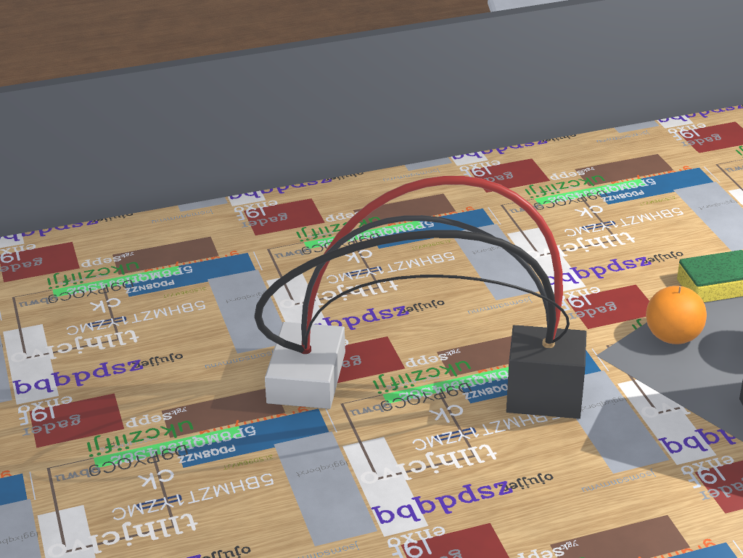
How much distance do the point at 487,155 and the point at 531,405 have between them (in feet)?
2.173

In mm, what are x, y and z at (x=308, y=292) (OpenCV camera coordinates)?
(-80, 17, 1805)

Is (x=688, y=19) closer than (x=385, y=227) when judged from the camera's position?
No

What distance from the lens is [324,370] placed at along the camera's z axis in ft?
6.065

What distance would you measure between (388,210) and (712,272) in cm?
51.7

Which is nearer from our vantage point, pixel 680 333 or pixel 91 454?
pixel 91 454

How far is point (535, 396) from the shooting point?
1824mm

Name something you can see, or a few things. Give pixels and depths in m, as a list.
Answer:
- sponge [713,275]: 2.030 m

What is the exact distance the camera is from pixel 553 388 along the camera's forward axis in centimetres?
181.2

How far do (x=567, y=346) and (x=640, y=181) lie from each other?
582 millimetres

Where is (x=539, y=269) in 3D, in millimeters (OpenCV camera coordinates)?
(204, -12, 1729)

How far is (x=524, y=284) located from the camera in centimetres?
208.1

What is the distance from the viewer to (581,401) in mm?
1818

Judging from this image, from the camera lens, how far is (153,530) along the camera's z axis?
5.521 feet

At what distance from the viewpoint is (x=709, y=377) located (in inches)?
74.86

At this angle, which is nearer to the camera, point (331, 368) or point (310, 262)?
point (310, 262)

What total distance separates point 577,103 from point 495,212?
0.966 feet

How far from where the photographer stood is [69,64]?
4045mm
